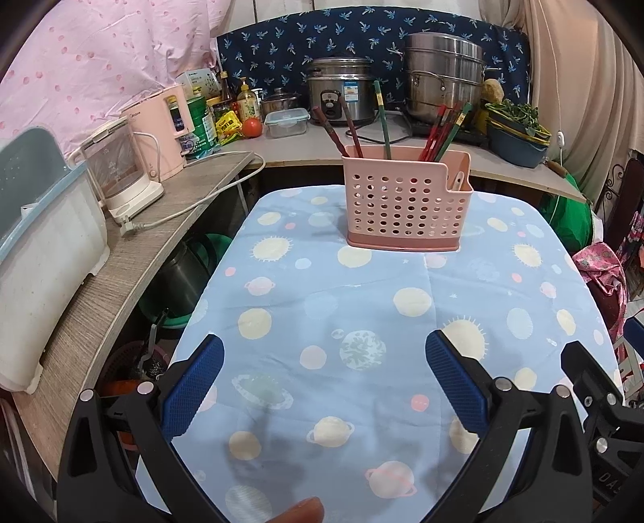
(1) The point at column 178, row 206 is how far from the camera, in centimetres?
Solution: roughly 41.9 centimetres
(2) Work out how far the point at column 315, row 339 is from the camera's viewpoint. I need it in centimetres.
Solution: roughly 27.9 centimetres
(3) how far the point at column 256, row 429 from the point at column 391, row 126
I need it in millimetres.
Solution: roughly 928 millimetres
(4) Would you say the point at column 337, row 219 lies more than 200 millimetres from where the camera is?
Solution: yes
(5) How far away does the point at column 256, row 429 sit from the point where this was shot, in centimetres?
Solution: roughly 20.4 centimetres
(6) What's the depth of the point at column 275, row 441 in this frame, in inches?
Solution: roughly 7.7 inches
